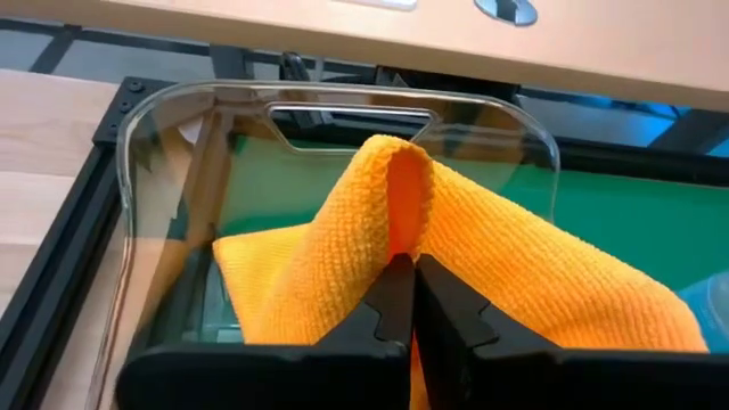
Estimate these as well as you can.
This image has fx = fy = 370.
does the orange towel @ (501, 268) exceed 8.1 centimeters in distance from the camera Yes.
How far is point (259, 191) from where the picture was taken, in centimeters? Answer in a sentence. Point (259, 191) sits 24.4 centimeters from the camera.
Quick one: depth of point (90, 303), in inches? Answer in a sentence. The camera is separated from point (90, 303) by 7.5 inches.
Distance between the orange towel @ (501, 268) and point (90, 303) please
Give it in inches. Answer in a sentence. Point (90, 303) lies at a distance from the orange towel @ (501, 268) of about 8.1 inches.
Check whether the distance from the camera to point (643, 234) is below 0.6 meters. Yes.
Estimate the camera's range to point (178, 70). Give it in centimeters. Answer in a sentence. The camera sees point (178, 70) at a depth of 29.7 centimeters.
